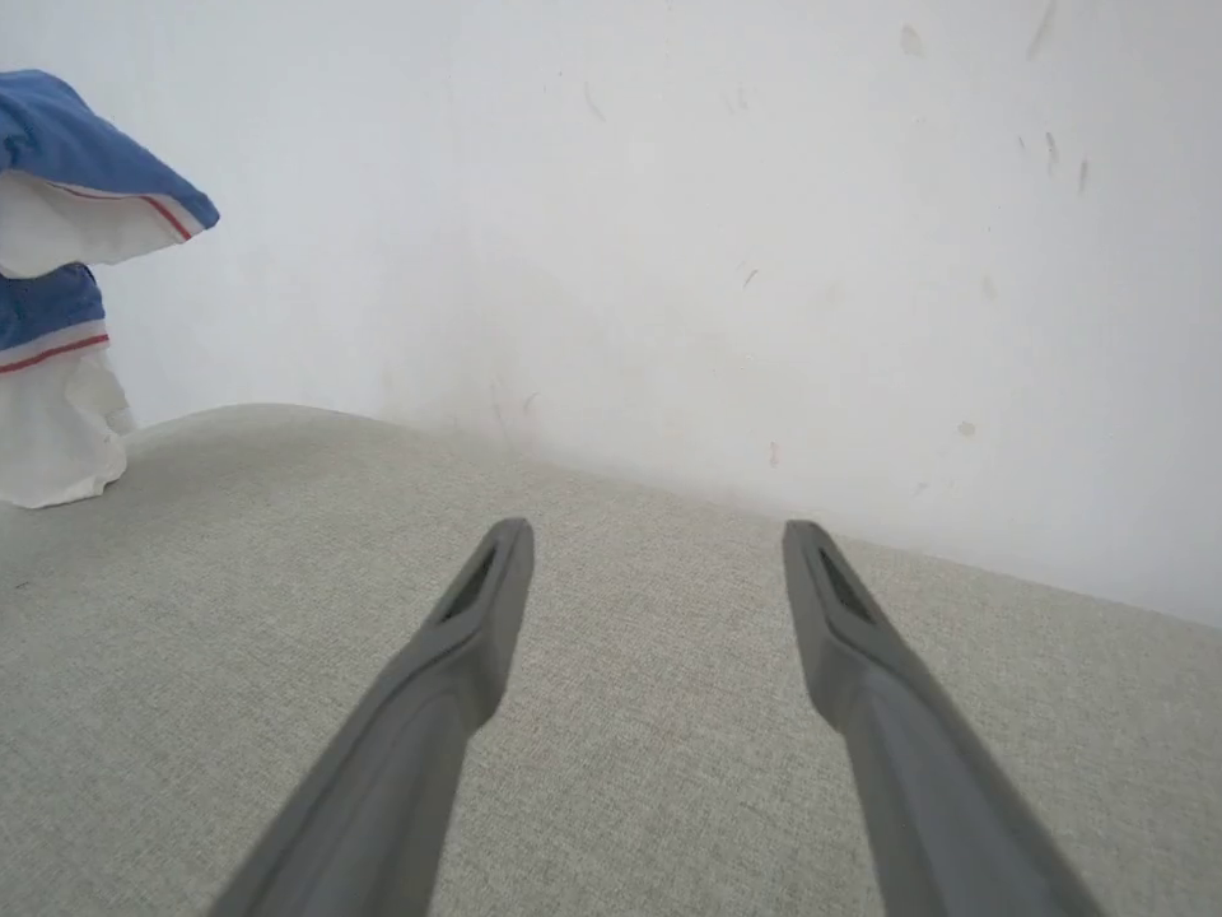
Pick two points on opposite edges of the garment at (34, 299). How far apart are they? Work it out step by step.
Actual size ≈ 24.2 cm
Opposite edges: (34, 71), (34, 504)
Apparent size = 504 − 71 = 433 px
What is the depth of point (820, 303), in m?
0.405
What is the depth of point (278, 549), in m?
0.319
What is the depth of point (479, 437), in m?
0.614
